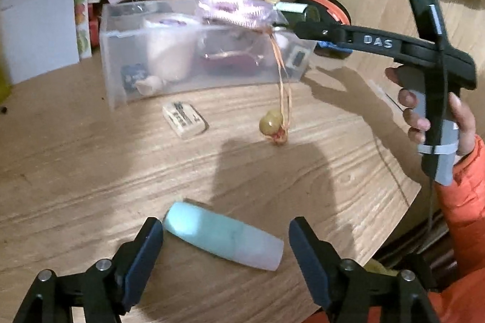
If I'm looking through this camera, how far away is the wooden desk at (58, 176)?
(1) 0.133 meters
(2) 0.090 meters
1
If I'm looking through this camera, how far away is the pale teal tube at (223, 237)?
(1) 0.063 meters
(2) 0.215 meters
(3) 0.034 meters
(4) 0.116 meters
4
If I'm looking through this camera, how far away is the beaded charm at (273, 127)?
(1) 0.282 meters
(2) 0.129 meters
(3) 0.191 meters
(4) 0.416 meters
3
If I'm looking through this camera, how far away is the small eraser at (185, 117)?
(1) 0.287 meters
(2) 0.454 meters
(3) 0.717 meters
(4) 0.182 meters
4
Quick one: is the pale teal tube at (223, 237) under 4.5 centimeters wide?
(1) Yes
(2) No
1
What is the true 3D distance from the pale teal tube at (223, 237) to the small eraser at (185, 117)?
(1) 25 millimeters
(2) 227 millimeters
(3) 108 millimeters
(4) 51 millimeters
3
